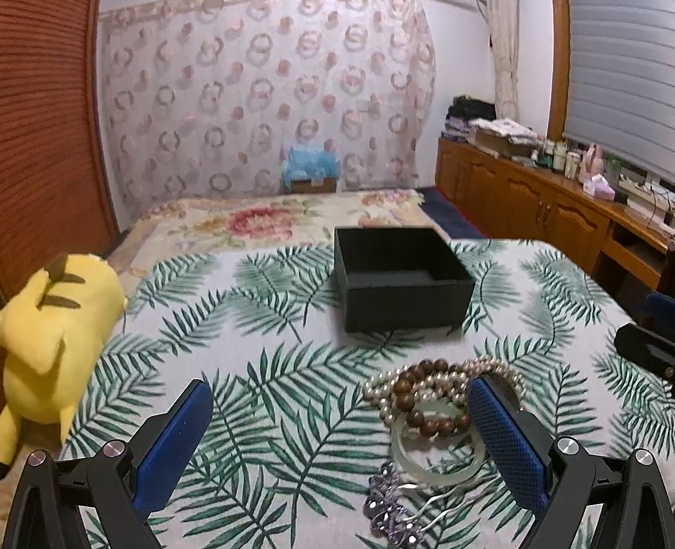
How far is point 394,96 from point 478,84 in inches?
28.60

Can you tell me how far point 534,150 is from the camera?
1.546m

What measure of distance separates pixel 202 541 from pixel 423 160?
250.1 cm

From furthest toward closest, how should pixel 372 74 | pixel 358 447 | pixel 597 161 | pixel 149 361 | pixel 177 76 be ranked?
pixel 372 74 → pixel 177 76 → pixel 597 161 → pixel 149 361 → pixel 358 447

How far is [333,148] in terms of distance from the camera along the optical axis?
2106 mm

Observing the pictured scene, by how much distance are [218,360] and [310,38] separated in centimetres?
214.7

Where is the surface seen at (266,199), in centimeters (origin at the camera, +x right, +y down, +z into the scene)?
(-33.2, -35.0, 143.5)

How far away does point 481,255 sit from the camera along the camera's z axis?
45.0cm

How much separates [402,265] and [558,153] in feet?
5.822

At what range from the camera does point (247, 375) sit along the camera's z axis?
25.9cm

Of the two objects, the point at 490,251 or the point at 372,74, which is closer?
the point at 490,251

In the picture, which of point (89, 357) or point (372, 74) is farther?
point (372, 74)

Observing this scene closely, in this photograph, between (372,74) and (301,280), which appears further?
(372,74)

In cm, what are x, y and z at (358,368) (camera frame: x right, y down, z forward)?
(1.8, 8.2, 26.9)

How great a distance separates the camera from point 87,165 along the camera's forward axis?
0.872m

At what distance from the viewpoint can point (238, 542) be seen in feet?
0.449

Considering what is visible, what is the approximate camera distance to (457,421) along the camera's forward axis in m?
0.204

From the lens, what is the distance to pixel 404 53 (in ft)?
5.906

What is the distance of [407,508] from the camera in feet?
0.525

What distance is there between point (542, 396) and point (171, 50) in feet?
7.748

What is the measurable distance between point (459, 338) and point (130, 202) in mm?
2361

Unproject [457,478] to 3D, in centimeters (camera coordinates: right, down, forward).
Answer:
(7.9, 13.3, 16.6)

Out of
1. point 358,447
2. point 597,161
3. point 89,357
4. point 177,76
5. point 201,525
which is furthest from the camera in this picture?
point 177,76
